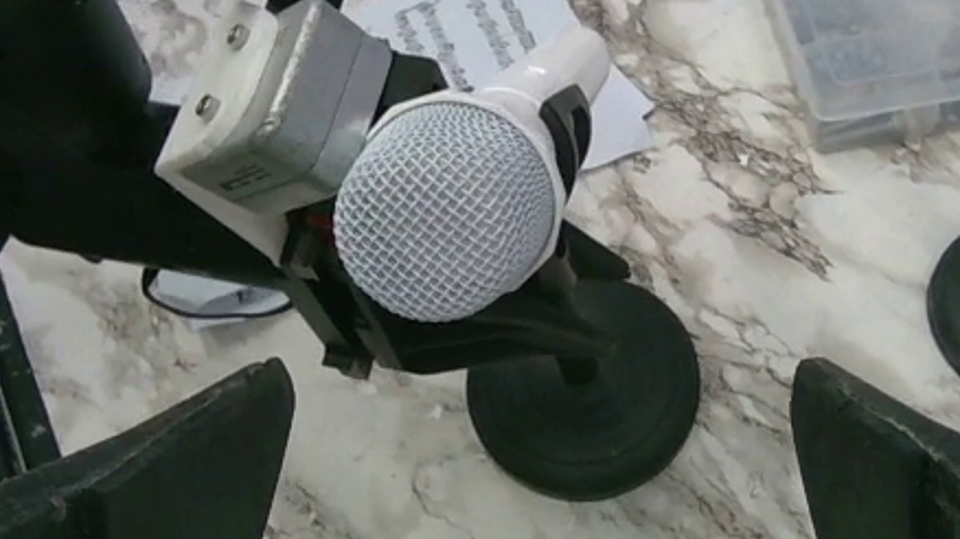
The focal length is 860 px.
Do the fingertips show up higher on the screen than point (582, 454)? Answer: Yes.
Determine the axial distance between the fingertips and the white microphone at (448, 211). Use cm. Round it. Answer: Around 4 centimeters to go.
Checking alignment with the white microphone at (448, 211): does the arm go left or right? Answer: The white microphone at (448, 211)? left.
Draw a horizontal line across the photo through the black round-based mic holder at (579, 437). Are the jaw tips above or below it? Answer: The jaw tips appear above the black round-based mic holder at (579, 437) in the photo.
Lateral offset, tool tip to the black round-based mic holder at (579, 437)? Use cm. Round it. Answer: 1 centimeter to the right or so.
